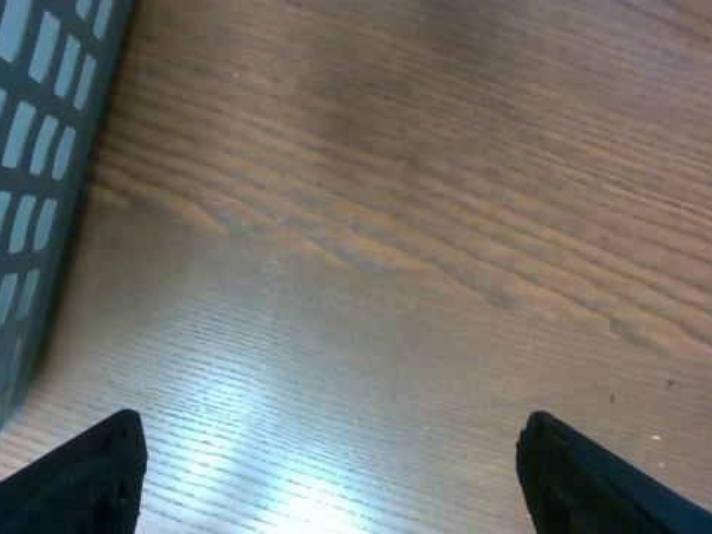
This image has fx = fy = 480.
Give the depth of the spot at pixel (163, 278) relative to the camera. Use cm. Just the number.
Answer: 28.4
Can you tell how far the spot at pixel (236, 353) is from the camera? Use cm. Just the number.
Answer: 28.9
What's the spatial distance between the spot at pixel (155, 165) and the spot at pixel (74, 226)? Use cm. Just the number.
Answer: 6.1
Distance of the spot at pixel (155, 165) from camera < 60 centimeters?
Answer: Yes.
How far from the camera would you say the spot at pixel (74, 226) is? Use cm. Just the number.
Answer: 27.9
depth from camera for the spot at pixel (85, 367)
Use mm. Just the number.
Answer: 282
